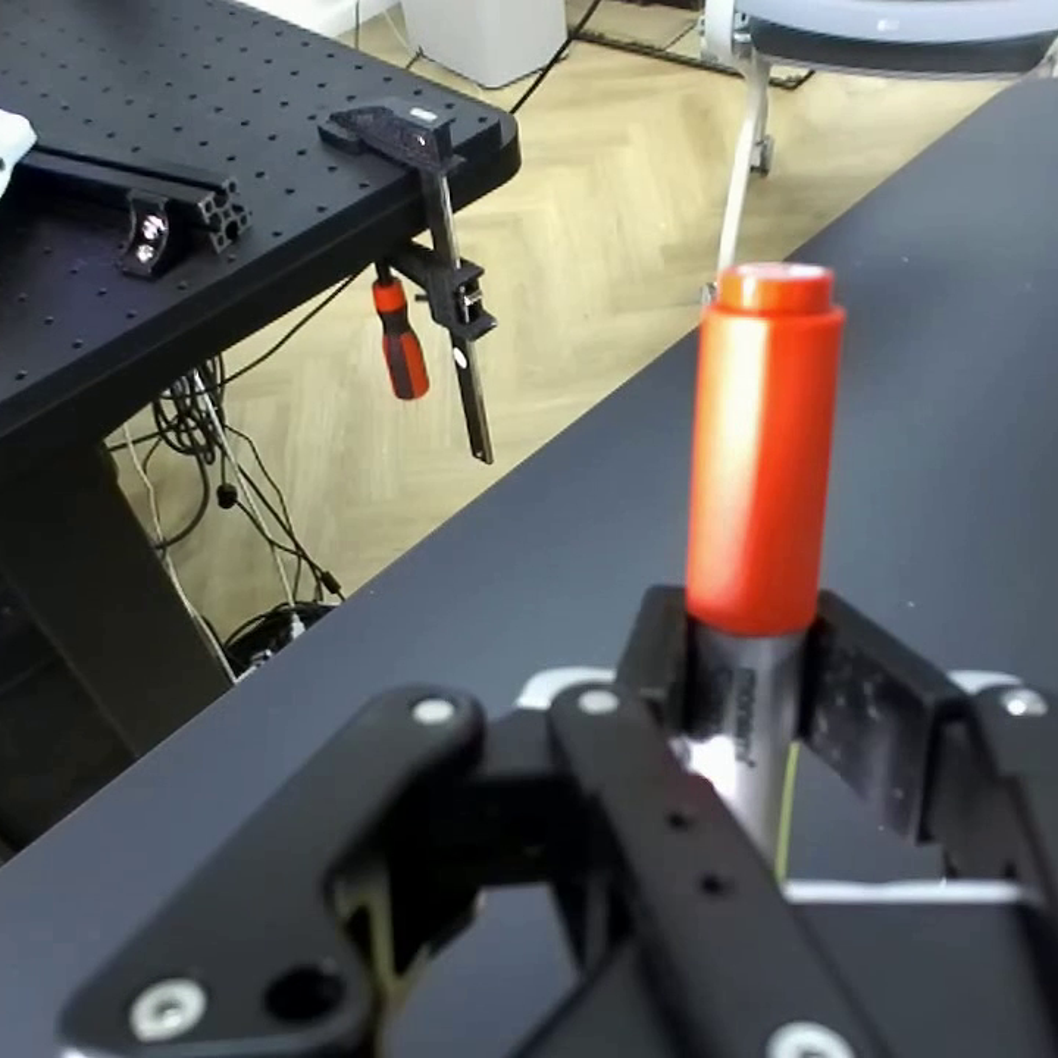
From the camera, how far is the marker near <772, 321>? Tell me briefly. Looks like 139 mm.
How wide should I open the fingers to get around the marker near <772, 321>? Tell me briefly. Somewhere near 18 mm.
